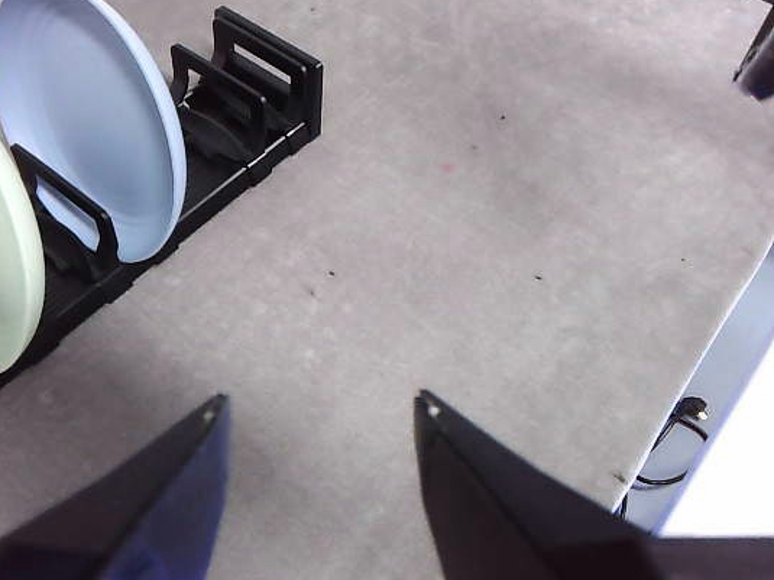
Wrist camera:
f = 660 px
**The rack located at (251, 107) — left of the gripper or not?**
yes

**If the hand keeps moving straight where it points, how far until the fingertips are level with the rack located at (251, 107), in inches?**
17.3 in

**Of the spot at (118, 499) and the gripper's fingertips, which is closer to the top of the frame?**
the gripper's fingertips

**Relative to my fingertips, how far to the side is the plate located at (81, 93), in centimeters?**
left: 17.3 cm

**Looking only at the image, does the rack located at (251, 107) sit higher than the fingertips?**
yes

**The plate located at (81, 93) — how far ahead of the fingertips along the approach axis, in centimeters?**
37.6 cm

